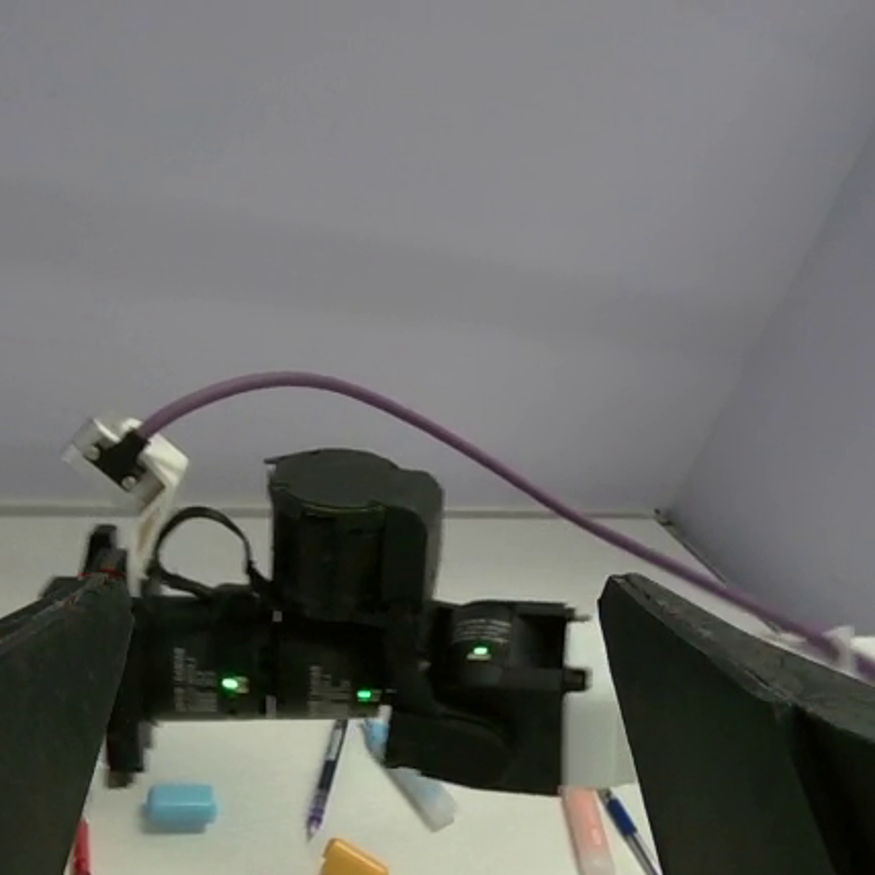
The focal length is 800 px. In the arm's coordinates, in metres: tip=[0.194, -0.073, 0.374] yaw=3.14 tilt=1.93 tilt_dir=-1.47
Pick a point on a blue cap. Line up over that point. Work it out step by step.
Blue cap: pixel (176, 806)
Going straight down, the gripper lands: below the image
Offset right in the image ≈ -0.038 m
Offset up in the image ≈ 0.221 m
Image right, in the arm's axes = (cos(yaw), sin(yaw)) = (cos(3.14), sin(3.14)) = (-1.000, 0.002)
Image up, in the arm's axes = (-sin(yaw), cos(yaw)) = (-0.002, -1.000)
Move = offset right × image right + offset up × image up = -0.038 × (-1.000, 0.002) + 0.221 × (-0.002, -1.000) = (0.038, -0.221) m
Goal = tip + move = (0.194, -0.073) + (0.038, -0.221) = (0.232, -0.294) m
Length of the move = √(0.038² + (-0.221)²) = 0.224 m
Lined up to begin with (within 0.02 m)? 0.224 ≥ 0.02, so no
